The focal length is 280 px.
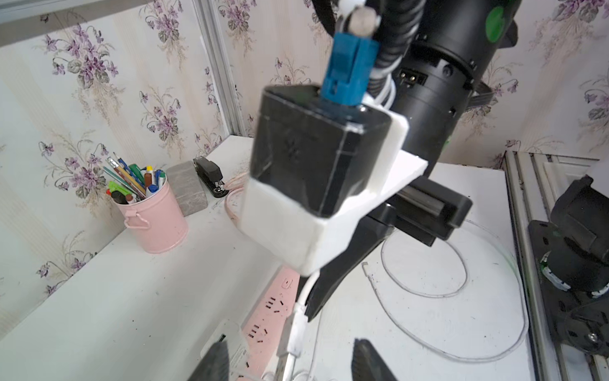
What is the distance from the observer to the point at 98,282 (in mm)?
483

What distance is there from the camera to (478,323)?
37.9 centimetres

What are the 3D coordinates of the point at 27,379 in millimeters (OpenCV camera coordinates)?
(-384, 244, 368)

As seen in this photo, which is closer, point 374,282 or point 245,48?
point 374,282

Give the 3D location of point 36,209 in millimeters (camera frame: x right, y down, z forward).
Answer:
(-467, 32, 468)

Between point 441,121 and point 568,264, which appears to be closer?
point 441,121

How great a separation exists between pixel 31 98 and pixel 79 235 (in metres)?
0.241

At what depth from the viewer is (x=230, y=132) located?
91.1 cm

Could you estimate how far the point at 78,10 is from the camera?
49.3 centimetres

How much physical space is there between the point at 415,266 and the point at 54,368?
546mm

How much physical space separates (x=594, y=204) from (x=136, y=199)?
0.656 metres

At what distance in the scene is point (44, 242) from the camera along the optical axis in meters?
0.483

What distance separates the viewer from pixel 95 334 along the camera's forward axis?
0.410 meters

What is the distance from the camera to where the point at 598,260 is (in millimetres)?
352

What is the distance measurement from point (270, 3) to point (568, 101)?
653mm

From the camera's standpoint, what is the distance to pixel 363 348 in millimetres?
87

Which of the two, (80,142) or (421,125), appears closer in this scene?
(421,125)

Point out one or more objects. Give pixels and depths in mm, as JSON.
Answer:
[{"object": "plug", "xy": [288, 356], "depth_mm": 127}]
